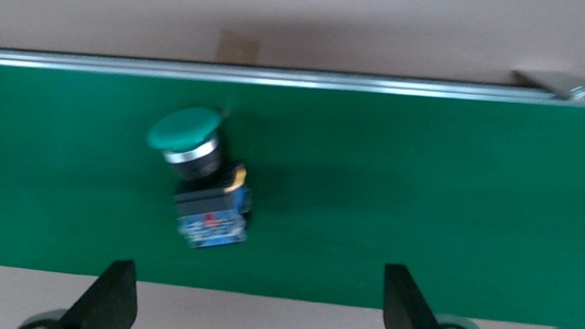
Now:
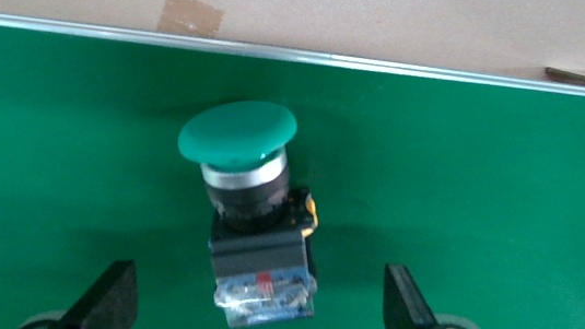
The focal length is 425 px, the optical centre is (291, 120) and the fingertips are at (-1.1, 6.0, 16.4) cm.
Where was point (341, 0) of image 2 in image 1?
[345, 30]
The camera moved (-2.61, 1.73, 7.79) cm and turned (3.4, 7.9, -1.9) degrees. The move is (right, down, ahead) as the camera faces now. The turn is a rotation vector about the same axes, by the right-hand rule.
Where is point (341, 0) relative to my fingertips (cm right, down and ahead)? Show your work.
Same point in image 1: (345, 30)
Lens distortion: small
Corrected for the turn = (345, 30) rotated by (-3.4, -7.9, 1.9) degrees = (288, 58)
Parallax in y = 58 − 0 = 58 px
Pixels from centre = 58 − 120 = -62 px
Depth = (focal length × move down − pixels from centre × move ahead) ÷ parallax = (425 × 1.73 − (-62) × 7.79) ÷ 58 = (735.25 − (-482.98)) ÷ 58 = 1218.23 ÷ 58 = 21.0 cm
Right of the camera = (x − centre x) × depth ÷ focal length = (341 − 291) × 21.0 ÷ 425 = 2.5 cm
Down from the camera = (y − centre y) × depth ÷ focal length = (0 − 120) × 21.0 ÷ 425 = -5.9 cm
Offset = (right, down, depth) − fingertips = (2.5, -5.9, 21.0) − (-1.1, 6.0, 16.4) = (3.6, -11.9, 4.6) cm
Would closing now pinch that exact spot? no
